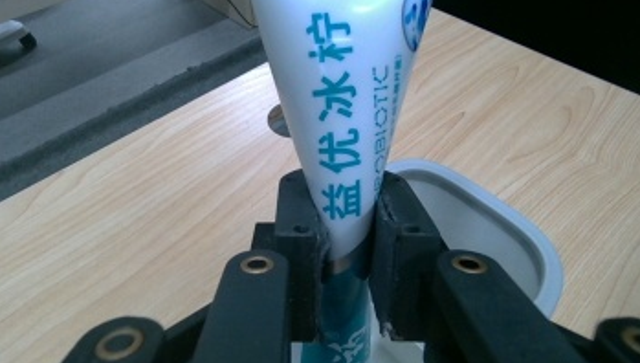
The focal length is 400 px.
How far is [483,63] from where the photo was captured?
0.409 m

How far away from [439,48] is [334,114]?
0.390 metres

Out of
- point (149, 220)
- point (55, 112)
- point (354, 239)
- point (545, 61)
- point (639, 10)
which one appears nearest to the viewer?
point (354, 239)

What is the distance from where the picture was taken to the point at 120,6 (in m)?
1.666

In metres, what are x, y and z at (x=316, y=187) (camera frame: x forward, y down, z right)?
(0.086, 0.001, -0.001)

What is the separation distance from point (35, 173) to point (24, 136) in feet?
0.531

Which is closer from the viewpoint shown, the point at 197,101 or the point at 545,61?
the point at 197,101

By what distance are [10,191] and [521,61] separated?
124.0 centimetres

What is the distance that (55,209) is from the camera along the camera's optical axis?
28.4 centimetres

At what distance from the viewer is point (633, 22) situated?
884mm

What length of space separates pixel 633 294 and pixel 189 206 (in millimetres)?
296

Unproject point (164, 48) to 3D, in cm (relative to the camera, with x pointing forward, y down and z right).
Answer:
(146.4, -50.2, -58.8)

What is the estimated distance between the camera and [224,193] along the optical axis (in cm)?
29.7

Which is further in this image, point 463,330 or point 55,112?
point 55,112

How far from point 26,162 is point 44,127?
0.136m

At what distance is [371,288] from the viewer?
0.094 meters

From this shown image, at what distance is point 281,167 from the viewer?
12.37 inches

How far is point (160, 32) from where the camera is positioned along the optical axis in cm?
153.7

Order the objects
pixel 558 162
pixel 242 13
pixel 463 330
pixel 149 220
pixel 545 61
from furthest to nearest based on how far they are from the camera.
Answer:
pixel 242 13
pixel 545 61
pixel 558 162
pixel 149 220
pixel 463 330

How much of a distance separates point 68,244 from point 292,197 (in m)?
0.246

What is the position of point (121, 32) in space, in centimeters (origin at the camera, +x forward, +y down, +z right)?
(153.3, -59.5, -78.9)

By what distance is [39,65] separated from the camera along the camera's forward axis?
54.78 inches
